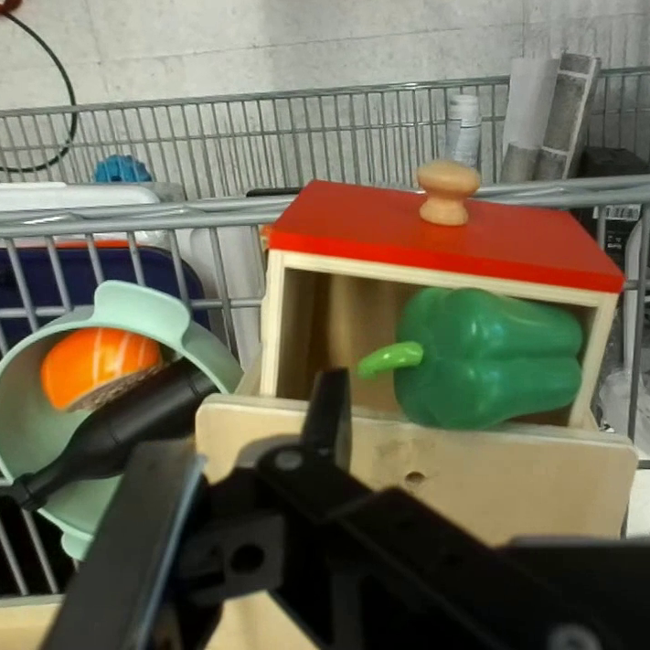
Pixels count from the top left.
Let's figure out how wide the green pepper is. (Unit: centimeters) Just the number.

4.1

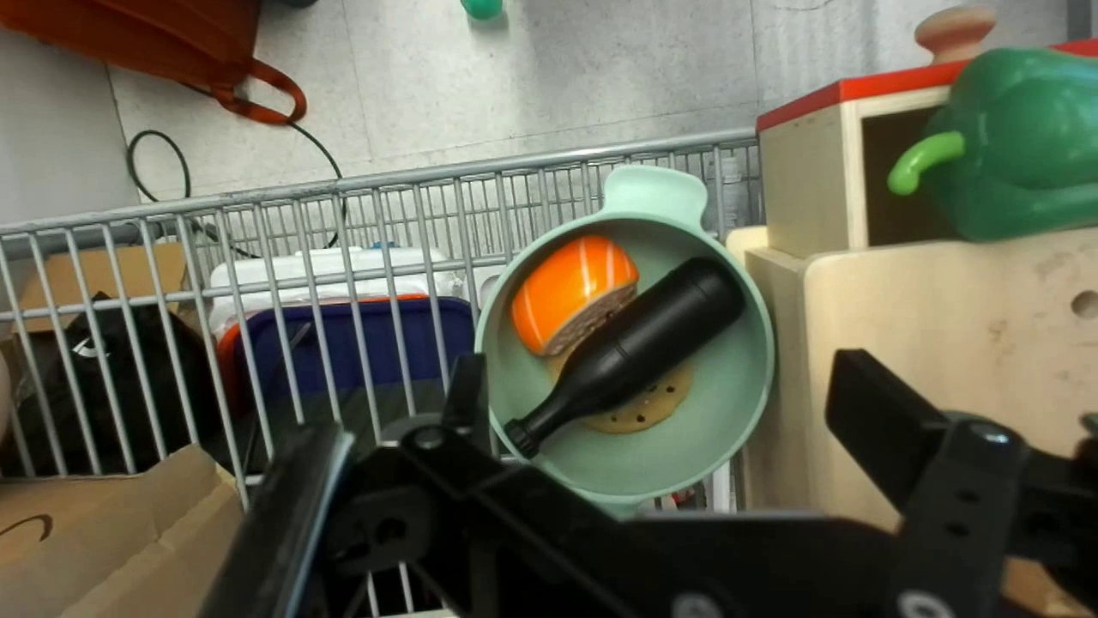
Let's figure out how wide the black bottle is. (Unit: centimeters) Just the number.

3.0

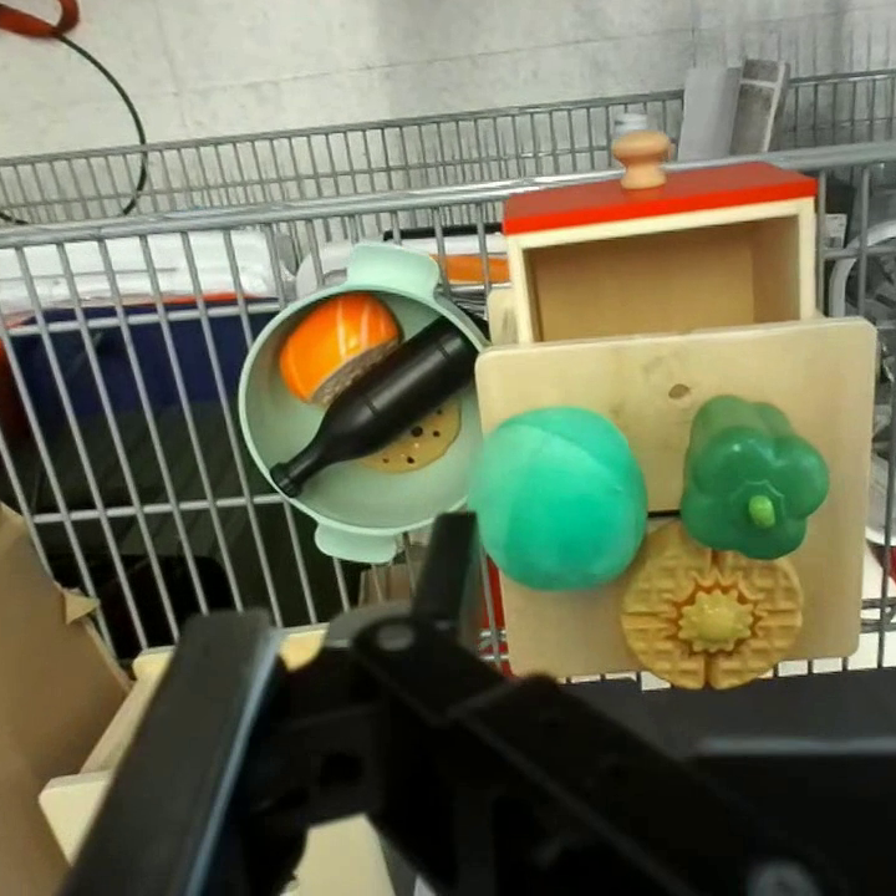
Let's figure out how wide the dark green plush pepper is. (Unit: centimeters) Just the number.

4.6

